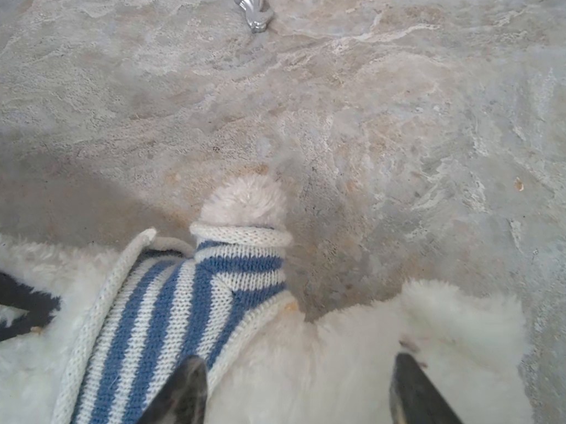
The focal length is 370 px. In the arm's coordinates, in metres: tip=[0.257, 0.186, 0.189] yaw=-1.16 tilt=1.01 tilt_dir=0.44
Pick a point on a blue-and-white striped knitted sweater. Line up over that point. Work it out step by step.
Blue-and-white striped knitted sweater: pixel (171, 311)
Going straight down, the gripper lands at: (295, 393)
Error right in the picture ≈ -0.052 m
Error up in the picture ≈ 0.027 m
Picture right, in the arm's axes = (cos(yaw), sin(yaw)) = (cos(-1.16), sin(-1.16)) = (0.399, -0.917)
Picture up, in the arm's axes = (-sin(yaw), cos(yaw)) = (0.917, 0.399)
Move = error right × picture right + error up × picture up = -0.052 × (0.399, -0.917) + 0.027 × (0.917, 0.399) = (0.004, 0.058) m
New position = tip + move = (0.257, 0.186) + (0.004, 0.058) = (0.261, 0.244) m
Distance to move = √(0.004² + 0.058²) = 0.058 m
Lined up already (within 0.02 m)? 0.058 ≥ 0.02, so no
